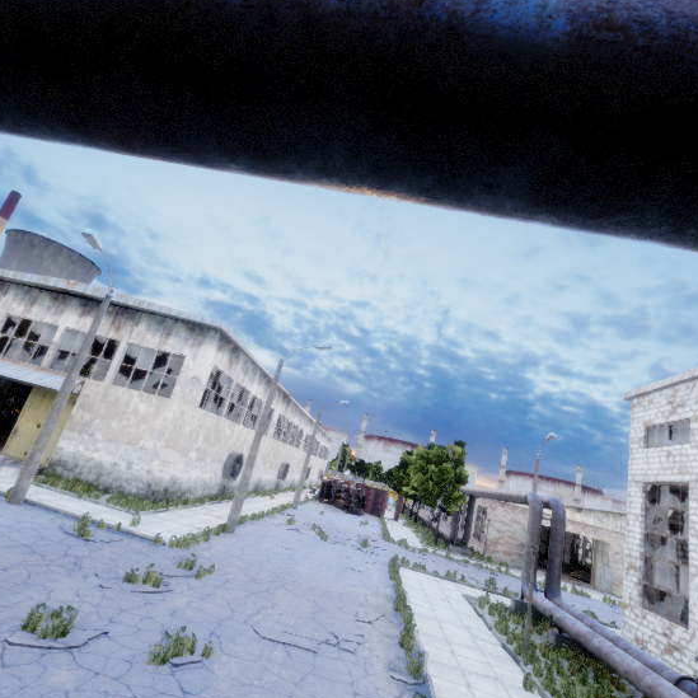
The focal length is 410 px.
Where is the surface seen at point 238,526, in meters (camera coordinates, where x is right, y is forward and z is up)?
(-5.86, 21.38, -9.38)

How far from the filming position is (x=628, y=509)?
19.1 metres

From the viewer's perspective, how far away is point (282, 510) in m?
32.0

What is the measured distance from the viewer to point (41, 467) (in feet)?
70.1

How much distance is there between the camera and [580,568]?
42.8 meters

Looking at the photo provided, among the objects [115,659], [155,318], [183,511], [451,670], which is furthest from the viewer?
[155,318]

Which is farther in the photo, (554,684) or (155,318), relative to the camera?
(155,318)

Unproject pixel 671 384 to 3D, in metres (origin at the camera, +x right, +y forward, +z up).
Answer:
(13.99, 17.79, -1.55)

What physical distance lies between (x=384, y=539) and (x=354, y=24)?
110 ft

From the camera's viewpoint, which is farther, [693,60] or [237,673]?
[237,673]

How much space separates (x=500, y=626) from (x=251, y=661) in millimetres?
10482

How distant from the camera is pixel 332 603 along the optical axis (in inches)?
519

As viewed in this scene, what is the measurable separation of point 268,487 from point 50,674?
38.5 meters

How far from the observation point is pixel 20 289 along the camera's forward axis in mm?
24899

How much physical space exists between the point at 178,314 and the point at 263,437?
17.5 m

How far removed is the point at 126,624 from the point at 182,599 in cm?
214

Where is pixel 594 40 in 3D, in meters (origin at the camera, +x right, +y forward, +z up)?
(0.52, 0.88, 0.66)

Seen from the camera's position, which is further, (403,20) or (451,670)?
(451,670)

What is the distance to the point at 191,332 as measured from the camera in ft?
76.9

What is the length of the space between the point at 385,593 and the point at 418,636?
402cm

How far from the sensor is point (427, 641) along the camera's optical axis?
12018mm

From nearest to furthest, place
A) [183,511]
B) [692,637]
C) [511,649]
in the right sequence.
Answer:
[511,649]
[692,637]
[183,511]

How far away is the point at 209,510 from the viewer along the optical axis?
23.9 meters
